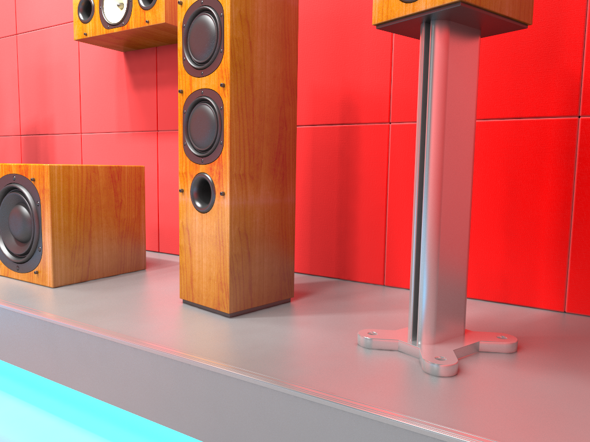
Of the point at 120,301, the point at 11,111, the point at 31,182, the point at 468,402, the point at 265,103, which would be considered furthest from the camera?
the point at 11,111

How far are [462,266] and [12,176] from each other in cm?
132

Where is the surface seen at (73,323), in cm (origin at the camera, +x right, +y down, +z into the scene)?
(-50, 23, 116)

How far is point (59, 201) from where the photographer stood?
1.49 meters

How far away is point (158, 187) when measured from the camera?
210 cm

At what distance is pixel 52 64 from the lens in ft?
7.92

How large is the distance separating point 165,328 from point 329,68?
3.16 ft

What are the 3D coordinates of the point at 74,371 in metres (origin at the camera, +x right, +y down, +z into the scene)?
(-0.50, 0.34, 1.16)

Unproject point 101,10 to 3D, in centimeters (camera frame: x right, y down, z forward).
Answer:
(-70, -76, 184)

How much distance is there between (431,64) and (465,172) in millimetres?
222

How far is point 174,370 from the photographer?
0.98 m

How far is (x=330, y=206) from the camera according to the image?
167 cm

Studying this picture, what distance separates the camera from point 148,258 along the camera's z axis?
1987 millimetres

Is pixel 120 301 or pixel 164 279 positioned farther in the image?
pixel 164 279

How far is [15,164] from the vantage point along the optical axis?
60.8 inches

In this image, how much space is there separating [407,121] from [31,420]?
4.15ft

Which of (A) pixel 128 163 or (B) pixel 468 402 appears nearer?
(B) pixel 468 402

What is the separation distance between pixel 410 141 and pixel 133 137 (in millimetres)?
1210

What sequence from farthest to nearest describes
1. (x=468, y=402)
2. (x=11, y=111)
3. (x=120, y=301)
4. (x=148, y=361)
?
(x=11, y=111)
(x=120, y=301)
(x=148, y=361)
(x=468, y=402)

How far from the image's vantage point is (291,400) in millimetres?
836

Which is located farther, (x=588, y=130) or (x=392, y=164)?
(x=392, y=164)

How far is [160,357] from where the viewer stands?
100 cm

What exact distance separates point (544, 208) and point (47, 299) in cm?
133
